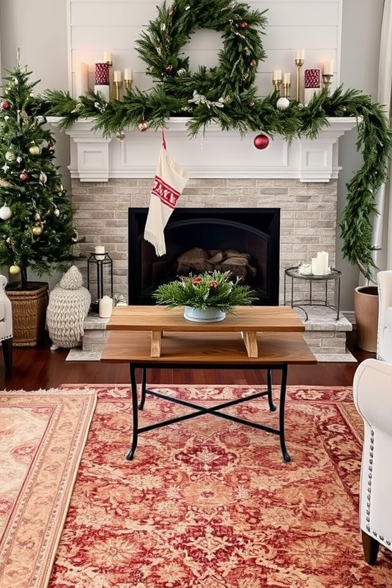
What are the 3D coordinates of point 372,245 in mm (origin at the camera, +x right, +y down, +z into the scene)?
(1294, -365, 5051)

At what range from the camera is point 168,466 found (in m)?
3.08

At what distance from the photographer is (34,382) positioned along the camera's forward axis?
13.5 feet

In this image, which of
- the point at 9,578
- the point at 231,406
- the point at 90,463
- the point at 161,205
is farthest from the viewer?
the point at 161,205

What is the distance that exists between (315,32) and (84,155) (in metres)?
1.86

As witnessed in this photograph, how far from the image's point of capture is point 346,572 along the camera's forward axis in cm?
239

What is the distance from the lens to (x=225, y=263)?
5.12 metres

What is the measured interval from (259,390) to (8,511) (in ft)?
5.63

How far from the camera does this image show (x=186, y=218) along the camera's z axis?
503cm

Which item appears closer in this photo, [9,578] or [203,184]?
[9,578]

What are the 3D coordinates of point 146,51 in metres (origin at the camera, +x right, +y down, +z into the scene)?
(-0.35, -1.70, 4.61)

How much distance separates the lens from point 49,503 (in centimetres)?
276

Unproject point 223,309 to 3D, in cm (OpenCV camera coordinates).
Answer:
(13, 7, 321)

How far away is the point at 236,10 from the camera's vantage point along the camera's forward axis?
454 cm

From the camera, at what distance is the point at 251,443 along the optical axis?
3.31 m

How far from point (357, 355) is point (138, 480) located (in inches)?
88.7

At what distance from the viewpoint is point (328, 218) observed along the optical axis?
196 inches

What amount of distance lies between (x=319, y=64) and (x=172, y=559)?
3.57 metres

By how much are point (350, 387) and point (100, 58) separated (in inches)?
110

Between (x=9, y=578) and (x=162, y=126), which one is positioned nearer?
(x=9, y=578)

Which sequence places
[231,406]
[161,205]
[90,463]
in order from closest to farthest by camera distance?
[90,463] < [231,406] < [161,205]

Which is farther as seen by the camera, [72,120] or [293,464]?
[72,120]

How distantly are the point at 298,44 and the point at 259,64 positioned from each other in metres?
0.31
